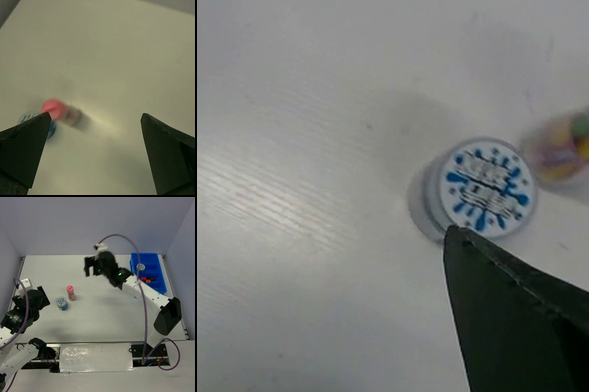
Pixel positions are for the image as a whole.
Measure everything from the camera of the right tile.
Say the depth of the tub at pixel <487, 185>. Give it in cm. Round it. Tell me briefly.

I'd say 32 centimeters.

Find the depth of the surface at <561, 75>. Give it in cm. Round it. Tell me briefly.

Looks like 42 centimeters.

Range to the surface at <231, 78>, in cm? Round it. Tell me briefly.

Roughly 37 centimeters from the viewpoint.

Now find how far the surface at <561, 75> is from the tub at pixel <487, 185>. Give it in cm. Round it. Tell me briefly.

15 centimeters or so.

